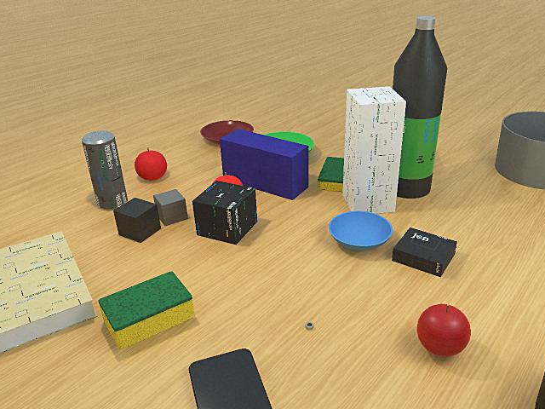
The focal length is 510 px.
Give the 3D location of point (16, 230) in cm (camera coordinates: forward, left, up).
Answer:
(88.5, 42.9, -4.4)

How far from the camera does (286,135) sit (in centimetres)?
113.7

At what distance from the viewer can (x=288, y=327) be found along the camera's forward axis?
65.8cm

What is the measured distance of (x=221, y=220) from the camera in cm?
80.9

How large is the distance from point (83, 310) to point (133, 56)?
1.381m

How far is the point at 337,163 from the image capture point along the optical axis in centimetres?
101.0

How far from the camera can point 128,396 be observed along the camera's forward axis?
578 mm

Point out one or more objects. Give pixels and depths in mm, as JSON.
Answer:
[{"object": "bottle", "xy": [421, 107], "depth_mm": 839}, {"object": "block", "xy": [266, 163], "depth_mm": 934}]

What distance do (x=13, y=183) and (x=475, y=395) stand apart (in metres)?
0.913

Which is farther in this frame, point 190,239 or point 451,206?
point 451,206

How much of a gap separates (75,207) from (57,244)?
164 mm

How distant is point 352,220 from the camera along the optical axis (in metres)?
0.846

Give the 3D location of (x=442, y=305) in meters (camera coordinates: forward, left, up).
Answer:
(0.599, -0.204, -0.121)

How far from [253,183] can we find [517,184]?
20.09 inches

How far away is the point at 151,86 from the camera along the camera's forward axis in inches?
61.17

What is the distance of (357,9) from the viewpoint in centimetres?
257.9
